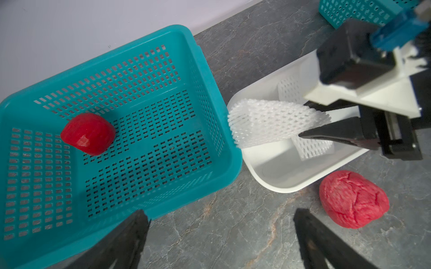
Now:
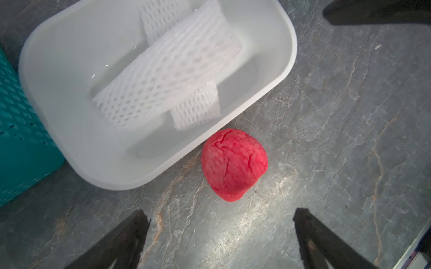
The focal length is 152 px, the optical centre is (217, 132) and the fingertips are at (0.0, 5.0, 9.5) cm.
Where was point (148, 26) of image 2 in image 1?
[282, 91]
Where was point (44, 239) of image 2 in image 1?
[196, 216]
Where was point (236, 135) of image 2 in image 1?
[359, 176]
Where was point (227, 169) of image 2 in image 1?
[357, 200]
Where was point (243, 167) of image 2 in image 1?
[372, 201]
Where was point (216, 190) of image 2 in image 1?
[340, 215]
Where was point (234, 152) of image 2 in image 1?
[362, 188]
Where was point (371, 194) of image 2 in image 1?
out of view
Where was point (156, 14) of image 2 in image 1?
[289, 85]
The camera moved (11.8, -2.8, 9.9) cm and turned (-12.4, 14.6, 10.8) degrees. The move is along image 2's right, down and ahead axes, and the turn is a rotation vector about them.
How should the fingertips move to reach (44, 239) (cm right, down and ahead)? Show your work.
Same point in image 1: (196, 216)
Lens distortion: small
With the camera's turn undone = (196, 216) rotated by (12.4, -14.6, -10.8) degrees = (171, 186)
Parallax in x = 171 - 44 = 127 px
Pixels from centre = 171 - 217 = -46 px
Depth = (focal length · move right - pixels from centre · move ahead) / parallax = (152 · 11.8 - (-46) · 9.9) / 127 = (1793.6 - (-455.4)) / 127 = 2249 / 127 = 17.7 cm
Right of the camera ≈ -20.2 cm
Down from the camera ≈ 11.8 cm
From the fingertips = (right, down, depth) - fingertips = (-20.2, 11.8, 17.7) - (0.0, 5.0, 9.5) = (-20.2, 6.8, 8.2) cm
Would the fingertips close on that exact spot? no
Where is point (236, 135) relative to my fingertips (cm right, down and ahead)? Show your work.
Same point in image 1: (359, 176)
Lens distortion: small
With the camera's turn undone = (359, 176) rotated by (12.4, -14.6, -10.8) degrees = (299, 119)
Parallax in x = 299 - 236 = 63 px
Pixels from centre = 299 - 217 = 82 px
Depth = (focal length · move right - pixels from centre · move ahead) / parallax = (152 · 11.8 - 82 · 9.9) / 63 = (1793.6 - 811.8) / 63 = 981.8 / 63 = 15.6 cm
Right of the camera = (x - centre x) · depth / focal length = (236 - 217) · 15.6 / 152 = 1.9 cm
Down from the camera = (y - centre y) · depth / focal length = (135 - 132) · 15.6 / 152 = 0.3 cm
From the fingertips = (right, down, depth) - fingertips = (1.9, 0.3, 15.6) - (0.0, 5.0, 9.5) = (1.9, -4.7, 6.1) cm
Would the fingertips close on that exact spot? no
